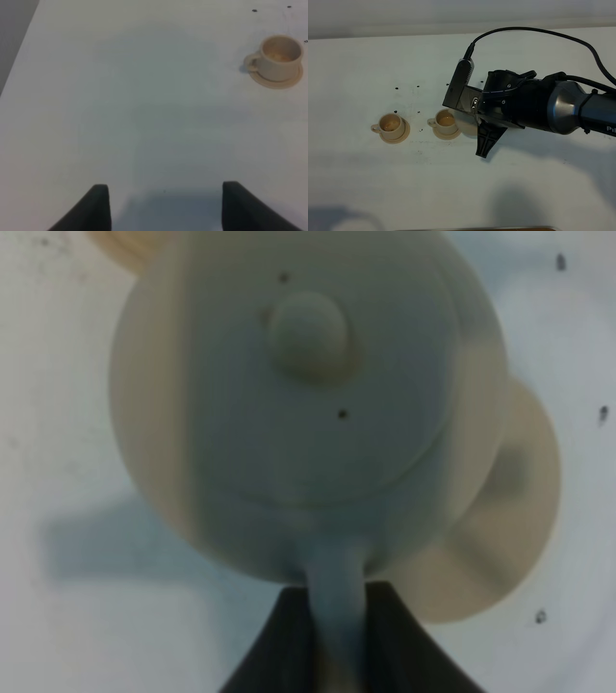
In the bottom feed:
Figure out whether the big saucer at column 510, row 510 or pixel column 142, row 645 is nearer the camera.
pixel column 142, row 645
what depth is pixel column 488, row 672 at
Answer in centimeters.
about 28.5 centimeters
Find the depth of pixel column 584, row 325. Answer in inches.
about 10.9 inches
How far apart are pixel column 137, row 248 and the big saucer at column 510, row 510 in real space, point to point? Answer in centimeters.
about 18.2 centimeters
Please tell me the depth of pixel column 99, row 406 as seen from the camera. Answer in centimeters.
about 19.1 centimeters
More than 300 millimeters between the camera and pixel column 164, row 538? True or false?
false
